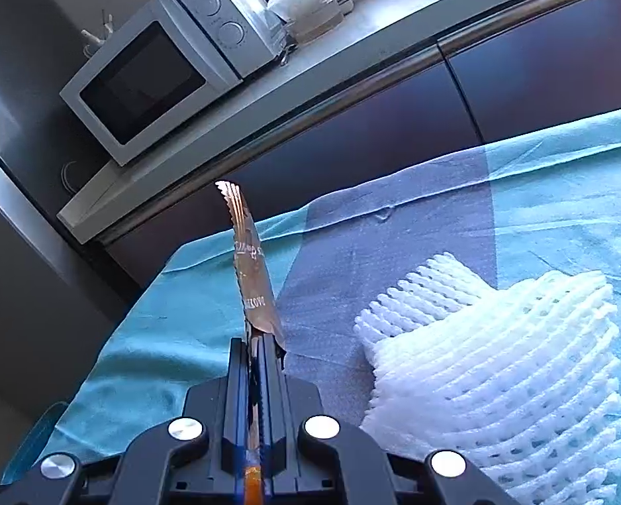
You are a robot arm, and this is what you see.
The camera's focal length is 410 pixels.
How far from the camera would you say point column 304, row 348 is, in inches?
10.1 in
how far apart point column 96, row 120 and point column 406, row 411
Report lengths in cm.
89.9 cm
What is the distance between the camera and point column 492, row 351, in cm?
14.2 cm
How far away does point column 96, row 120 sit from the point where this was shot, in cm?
79.1 cm
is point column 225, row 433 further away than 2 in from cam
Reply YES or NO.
YES
